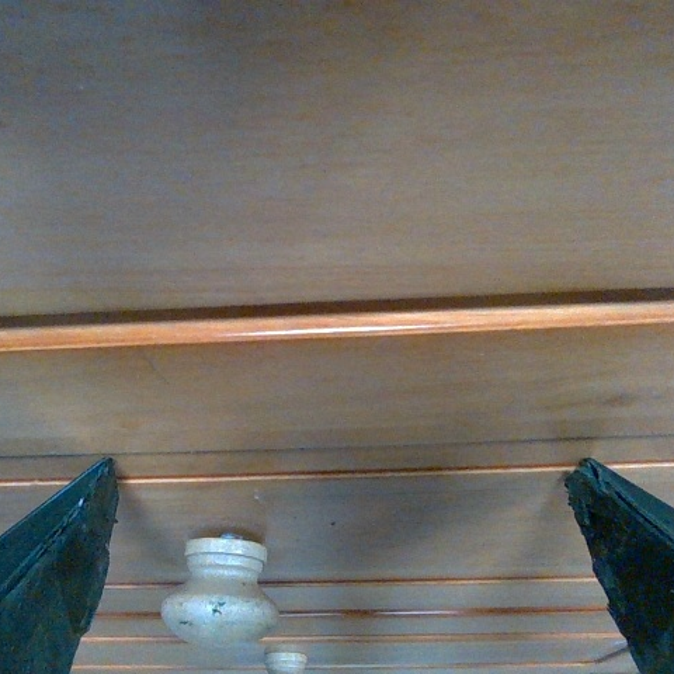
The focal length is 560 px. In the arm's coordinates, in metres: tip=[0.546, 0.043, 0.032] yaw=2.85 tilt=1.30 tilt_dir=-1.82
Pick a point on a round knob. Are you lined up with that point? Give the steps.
Round knob: at (219, 597)
Going straight down, the gripper lands at: (332, 469)
Error right in the image ≈ -0.024 m
Error up in the image ≈ -0.013 m
Image right, in the arm's axes = (cos(yaw), sin(yaw)) = (cos(2.85), sin(2.85)) = (-0.958, 0.287)
Image up, in the arm's axes = (-sin(yaw), cos(yaw)) = (-0.287, -0.958)
Move = error right · image right + error up · image up = -0.024 · (-0.958, 0.287) + (-0.013) · (-0.287, -0.958) = (0.027, 0.006) m
Target = tip + move = (0.546, 0.043) + (0.027, 0.006) = (0.573, 0.049) m
Length of the move = √(0.027² + 0.006²) = 0.028 m
Lined up (within 0.02 m)? 0.028 ≥ 0.02, so no
